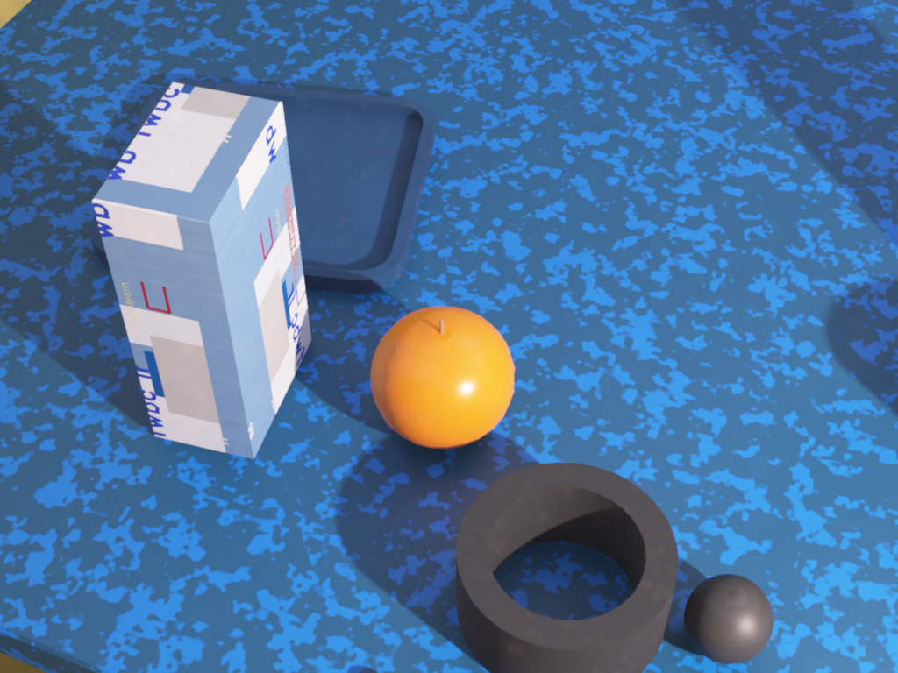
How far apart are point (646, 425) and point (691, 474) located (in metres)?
0.040

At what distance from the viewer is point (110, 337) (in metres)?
0.832

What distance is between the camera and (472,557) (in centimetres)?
66.9

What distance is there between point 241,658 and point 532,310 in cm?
27.9

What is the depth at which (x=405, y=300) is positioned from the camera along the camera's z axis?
2.790 feet

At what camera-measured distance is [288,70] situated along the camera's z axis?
1.005m

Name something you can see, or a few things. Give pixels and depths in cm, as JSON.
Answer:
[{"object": "box", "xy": [209, 265], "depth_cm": 65.9}]

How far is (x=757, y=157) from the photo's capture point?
0.936 meters

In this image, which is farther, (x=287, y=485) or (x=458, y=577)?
(x=287, y=485)

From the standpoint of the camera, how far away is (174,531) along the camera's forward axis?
0.739 meters

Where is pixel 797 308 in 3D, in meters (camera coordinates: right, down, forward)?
(0.210, -0.017, 0.843)

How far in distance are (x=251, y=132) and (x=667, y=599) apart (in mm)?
299

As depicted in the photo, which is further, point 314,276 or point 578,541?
point 314,276

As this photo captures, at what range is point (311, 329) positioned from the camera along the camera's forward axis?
835mm

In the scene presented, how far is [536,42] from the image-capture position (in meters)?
1.025

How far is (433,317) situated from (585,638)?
19.5 cm

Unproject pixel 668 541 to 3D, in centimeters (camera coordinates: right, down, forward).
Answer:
(10.6, 9.9, 67.4)

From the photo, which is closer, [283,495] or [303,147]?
[283,495]
